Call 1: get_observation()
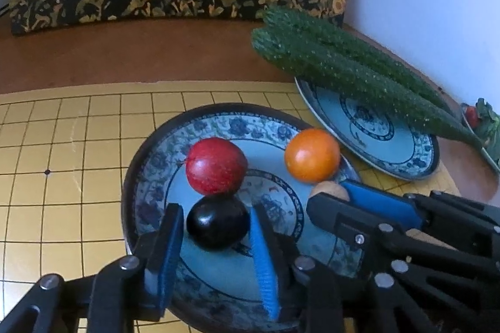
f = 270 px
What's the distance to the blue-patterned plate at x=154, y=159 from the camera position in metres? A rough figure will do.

0.15

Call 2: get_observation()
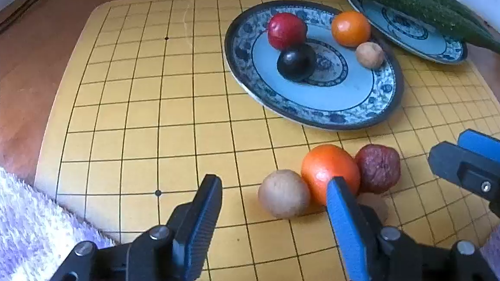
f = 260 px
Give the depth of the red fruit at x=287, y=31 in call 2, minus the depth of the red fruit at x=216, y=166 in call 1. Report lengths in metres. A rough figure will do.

0.07

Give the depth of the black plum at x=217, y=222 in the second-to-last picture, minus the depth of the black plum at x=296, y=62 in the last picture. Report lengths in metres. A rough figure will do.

-0.07

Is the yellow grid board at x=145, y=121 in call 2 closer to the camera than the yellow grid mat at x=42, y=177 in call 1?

No

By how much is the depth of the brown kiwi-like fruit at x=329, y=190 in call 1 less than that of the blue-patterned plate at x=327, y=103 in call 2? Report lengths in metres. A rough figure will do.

0.05

